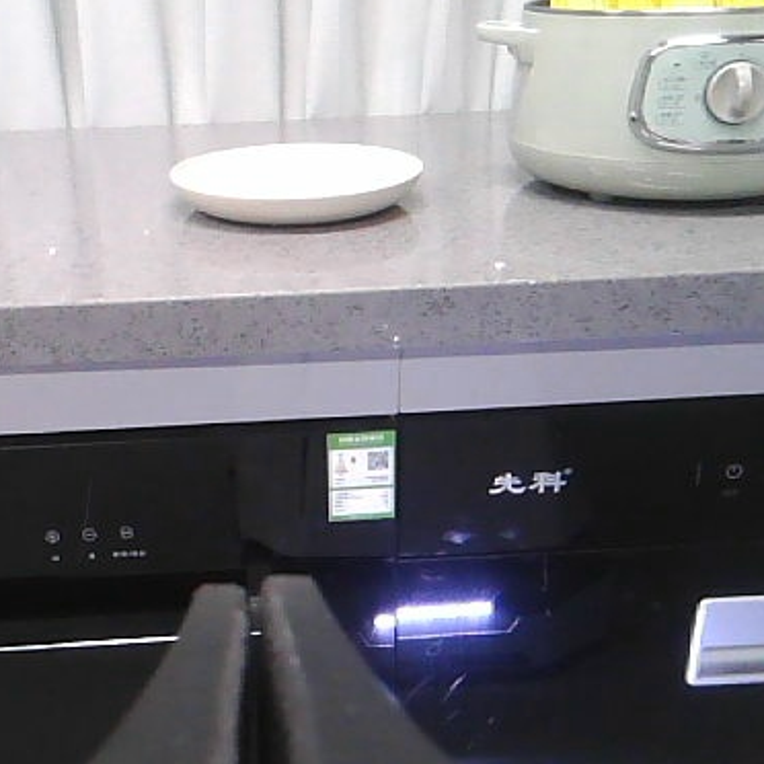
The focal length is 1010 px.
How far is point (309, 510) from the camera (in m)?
0.678
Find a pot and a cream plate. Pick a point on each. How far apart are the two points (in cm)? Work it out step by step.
Pot: at (639, 103), depth ≈ 69.2 cm
Cream plate: at (276, 181), depth ≈ 84.8 cm
Offset across the image ≈ 24.2 cm
Depth offset = 84.8 - 69.2 = 15.6 cm
Distance = sqrt(offset across the image^2 + depth offset^2) = sqrt(24.2^2 + 15.6^2) = 28.8 cm
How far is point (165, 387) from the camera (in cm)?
63.5
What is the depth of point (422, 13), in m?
1.151
